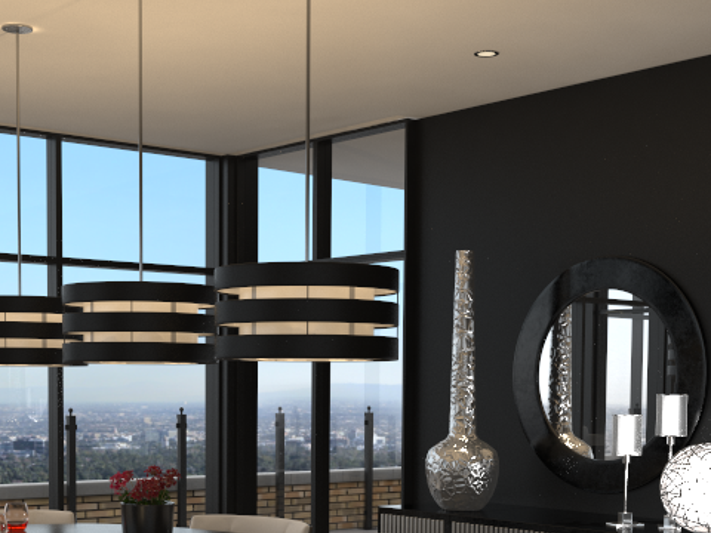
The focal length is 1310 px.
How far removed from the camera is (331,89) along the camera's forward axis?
637cm

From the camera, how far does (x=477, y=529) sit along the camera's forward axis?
5.70 m

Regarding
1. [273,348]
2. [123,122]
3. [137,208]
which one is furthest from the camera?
[137,208]

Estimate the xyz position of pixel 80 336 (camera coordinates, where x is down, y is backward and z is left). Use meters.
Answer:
(0.27, -5.10, 1.07)

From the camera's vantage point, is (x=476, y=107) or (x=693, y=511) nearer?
(x=693, y=511)

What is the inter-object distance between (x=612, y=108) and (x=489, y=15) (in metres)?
1.17

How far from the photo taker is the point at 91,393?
7.45m

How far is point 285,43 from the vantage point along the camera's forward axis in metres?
5.54

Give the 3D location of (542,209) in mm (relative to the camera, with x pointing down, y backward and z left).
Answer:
(-258, -6356, -884)

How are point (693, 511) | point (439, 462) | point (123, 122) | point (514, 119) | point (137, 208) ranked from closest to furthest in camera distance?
point (693, 511)
point (439, 462)
point (514, 119)
point (123, 122)
point (137, 208)

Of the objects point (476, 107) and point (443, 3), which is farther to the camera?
point (476, 107)

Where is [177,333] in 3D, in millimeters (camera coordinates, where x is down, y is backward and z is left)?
(224, -4364, 595)

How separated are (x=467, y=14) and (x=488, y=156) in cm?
158

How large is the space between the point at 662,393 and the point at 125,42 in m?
2.71

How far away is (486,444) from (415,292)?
1.16 m

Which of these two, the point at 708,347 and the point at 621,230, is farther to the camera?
the point at 621,230

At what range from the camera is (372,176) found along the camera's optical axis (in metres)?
7.26

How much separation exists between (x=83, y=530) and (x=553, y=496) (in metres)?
2.32

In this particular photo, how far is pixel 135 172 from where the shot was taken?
776 centimetres

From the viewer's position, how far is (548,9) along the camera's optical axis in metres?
5.09

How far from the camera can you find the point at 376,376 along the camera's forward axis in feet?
23.4

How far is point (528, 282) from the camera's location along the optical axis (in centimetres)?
639

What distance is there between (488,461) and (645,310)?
967 mm
